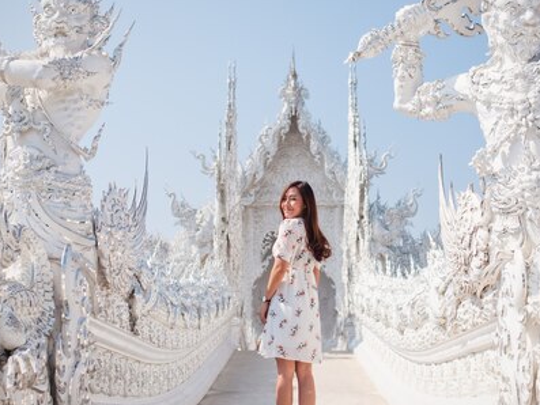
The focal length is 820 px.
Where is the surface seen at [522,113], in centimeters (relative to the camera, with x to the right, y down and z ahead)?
(141, -50, 453)

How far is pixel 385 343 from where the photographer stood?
8517 millimetres

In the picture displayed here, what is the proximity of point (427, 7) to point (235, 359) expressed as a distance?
7.60 meters

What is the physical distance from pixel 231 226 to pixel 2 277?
38.3 ft

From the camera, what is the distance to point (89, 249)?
4130 mm

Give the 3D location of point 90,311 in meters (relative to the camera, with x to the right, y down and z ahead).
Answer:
(-0.83, 0.51, 3.86)

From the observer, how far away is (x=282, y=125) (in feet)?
52.7

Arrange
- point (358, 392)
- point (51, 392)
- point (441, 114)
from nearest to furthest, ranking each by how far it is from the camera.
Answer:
point (51, 392), point (441, 114), point (358, 392)

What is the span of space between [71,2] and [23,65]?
20.4 inches

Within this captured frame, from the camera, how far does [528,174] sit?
4.46 meters

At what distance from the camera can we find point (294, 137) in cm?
1651

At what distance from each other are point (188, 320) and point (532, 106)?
356 centimetres

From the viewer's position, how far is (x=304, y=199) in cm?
390

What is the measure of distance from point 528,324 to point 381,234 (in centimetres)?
1214

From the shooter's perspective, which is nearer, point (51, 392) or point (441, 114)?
point (51, 392)

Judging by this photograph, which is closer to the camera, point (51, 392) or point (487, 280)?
point (51, 392)

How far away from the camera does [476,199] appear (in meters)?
4.43

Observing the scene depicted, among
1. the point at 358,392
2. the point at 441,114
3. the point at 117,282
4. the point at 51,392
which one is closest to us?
the point at 51,392

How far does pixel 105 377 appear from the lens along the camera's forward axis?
414 centimetres

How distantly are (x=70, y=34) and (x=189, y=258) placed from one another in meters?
10.8

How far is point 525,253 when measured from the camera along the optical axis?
4049 millimetres

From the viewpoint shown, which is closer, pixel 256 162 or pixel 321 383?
pixel 321 383

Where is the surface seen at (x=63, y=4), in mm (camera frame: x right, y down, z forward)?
(-1147, -1099, 4594)
